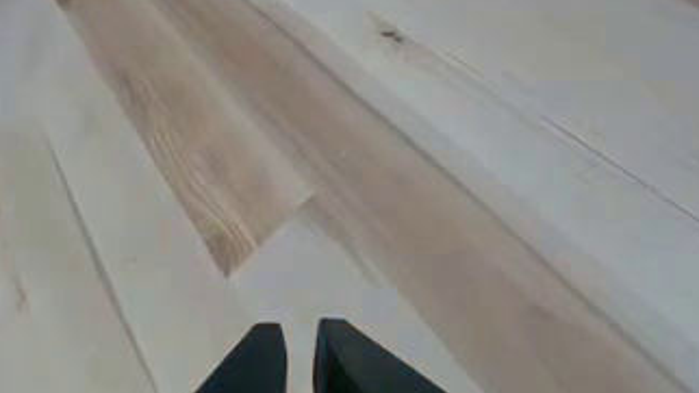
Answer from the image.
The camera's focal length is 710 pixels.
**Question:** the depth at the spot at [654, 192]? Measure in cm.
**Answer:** 19.0cm

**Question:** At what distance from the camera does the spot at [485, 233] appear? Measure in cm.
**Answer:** 20.7cm

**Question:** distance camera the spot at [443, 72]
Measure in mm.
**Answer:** 241mm

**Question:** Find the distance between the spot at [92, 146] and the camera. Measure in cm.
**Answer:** 32.5cm

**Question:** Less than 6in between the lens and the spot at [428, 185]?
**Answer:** Nope

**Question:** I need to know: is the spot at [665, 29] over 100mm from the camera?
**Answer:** Yep

